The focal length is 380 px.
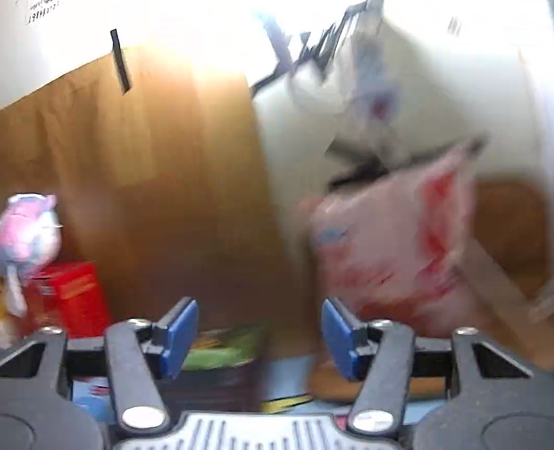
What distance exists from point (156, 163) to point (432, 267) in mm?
431

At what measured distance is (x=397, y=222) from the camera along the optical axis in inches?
17.89

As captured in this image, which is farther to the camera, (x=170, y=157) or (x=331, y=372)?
(x=170, y=157)

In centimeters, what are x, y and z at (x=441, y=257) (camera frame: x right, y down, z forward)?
(19.3, 3.8, 42.8)

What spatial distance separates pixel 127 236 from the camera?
639mm

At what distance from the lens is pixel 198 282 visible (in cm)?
62.3

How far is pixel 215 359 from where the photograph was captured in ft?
1.616

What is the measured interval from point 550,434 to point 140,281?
678 millimetres

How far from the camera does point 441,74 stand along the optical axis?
473 millimetres

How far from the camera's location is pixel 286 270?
0.582 meters

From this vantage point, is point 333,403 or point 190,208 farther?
point 190,208

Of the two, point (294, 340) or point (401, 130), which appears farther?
point (294, 340)

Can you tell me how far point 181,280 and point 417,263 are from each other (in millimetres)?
379

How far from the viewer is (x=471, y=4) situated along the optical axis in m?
0.433

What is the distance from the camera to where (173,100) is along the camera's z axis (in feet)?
1.843

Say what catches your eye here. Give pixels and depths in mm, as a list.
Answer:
- red box (69, 297): 573 mm
- pink bag (398, 245): 453 mm
- green packet (226, 344): 539 mm
- plush toy (27, 234): 579 mm

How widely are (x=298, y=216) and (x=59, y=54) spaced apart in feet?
1.746

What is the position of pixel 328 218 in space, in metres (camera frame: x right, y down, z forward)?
(0.067, -0.008, 0.508)
